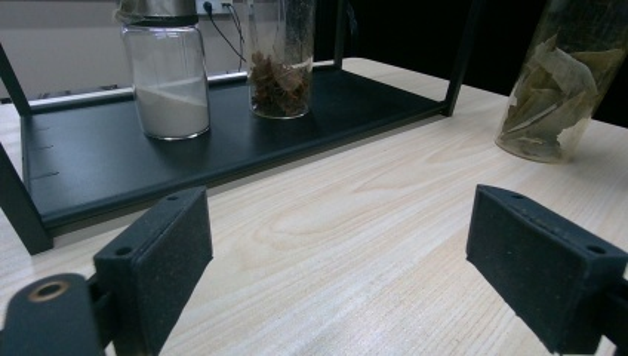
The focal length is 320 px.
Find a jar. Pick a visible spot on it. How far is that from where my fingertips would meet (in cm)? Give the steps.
Where the fingertips would meet: at (343, 196), depth ≈ 11.2 cm
Jar: at (162, 37), depth ≈ 22.6 cm
Ahead = object depth - fingertip depth = 22.6 - 11.2 = 11.4 cm
Right of the fingertips ≈ -11.7 cm
Down from the fingertips ≈ -10.5 cm
Total distance = √(ahead² + right² + down²) = √(11.4² + (-11.7)² + (-10.5)²) = 19.4 cm
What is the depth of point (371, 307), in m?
0.151
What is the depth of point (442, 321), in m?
0.146
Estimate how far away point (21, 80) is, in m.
1.200
